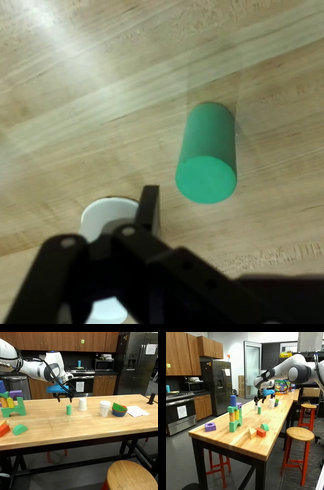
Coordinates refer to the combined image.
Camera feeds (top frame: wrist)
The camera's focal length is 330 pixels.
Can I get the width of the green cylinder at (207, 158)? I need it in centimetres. 3.6
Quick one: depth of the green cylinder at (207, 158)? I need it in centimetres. 19.0
